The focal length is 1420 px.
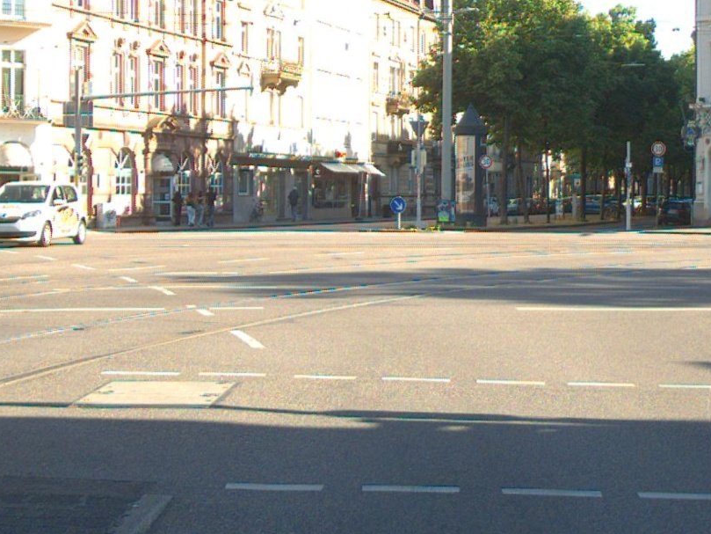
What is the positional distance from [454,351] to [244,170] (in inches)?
2627

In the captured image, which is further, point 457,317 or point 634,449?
point 457,317

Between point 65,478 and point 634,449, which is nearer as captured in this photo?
point 65,478

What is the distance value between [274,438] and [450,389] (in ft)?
7.43

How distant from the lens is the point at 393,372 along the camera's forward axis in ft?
36.2

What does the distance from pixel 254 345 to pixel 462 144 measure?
52734 mm

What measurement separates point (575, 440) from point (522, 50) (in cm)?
6118

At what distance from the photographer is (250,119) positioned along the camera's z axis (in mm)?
79000

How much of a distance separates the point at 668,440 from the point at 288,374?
3387 mm

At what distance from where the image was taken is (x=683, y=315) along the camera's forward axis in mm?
16027

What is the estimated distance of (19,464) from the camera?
24.4ft

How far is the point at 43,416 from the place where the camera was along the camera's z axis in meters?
8.84

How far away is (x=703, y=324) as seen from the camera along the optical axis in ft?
48.8

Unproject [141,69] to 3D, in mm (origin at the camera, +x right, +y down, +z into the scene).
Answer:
(-10092, -8892, 67474)

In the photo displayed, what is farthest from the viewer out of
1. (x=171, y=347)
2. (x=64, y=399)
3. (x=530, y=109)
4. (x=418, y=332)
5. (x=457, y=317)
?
(x=530, y=109)

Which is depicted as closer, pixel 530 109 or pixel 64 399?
pixel 64 399

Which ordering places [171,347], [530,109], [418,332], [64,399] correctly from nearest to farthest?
[64,399]
[171,347]
[418,332]
[530,109]

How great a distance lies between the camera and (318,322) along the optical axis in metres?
14.8

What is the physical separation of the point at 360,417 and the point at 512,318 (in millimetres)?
6714

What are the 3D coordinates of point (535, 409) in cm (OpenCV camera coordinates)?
(120, 90, 945)

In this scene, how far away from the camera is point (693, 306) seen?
17007 millimetres

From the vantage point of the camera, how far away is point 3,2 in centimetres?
5836

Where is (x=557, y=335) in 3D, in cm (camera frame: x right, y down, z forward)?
(198, 64, 1383)
